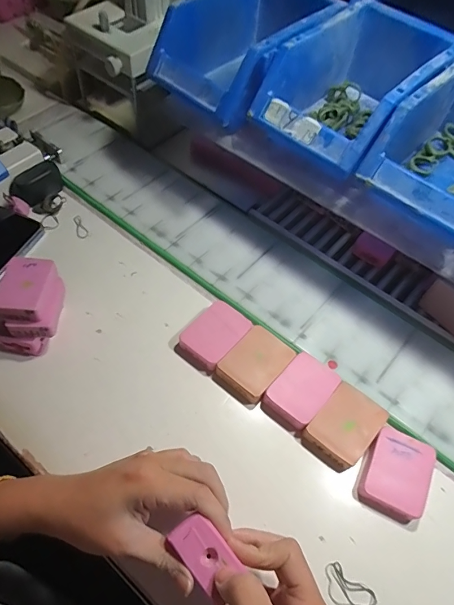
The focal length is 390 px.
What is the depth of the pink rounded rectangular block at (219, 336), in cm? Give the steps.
Edges: (235, 310), (191, 359)
True size: about 6.9 cm
Size in pixels = sqrt((235 - 191)^2 + (359 - 310)^2) = 66 px
Depth = focal length * true size / size in pixels = 390 * 6.9 / 66 = 40.8 cm
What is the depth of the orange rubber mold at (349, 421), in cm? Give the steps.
Edges: (366, 396), (319, 459)
True size: about 7.6 cm
Size in pixels = sqrt((366 - 319)^2 + (459 - 396)^2) = 79 px
Depth = focal length * true size / size in pixels = 390 * 7.6 / 79 = 37.5 cm
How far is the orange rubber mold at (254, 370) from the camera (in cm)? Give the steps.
Edges: (274, 336), (229, 392)
True size: about 7.5 cm
Size in pixels = sqrt((274 - 229)^2 + (392 - 336)^2) = 72 px
Depth = focal length * true size / size in pixels = 390 * 7.5 / 72 = 40.6 cm
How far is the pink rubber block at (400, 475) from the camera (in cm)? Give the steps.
Edges: (416, 439), (381, 513)
True size: about 7.6 cm
Size in pixels = sqrt((416 - 381)^2 + (513 - 439)^2) = 82 px
Depth = focal length * true size / size in pixels = 390 * 7.6 / 82 = 36.1 cm
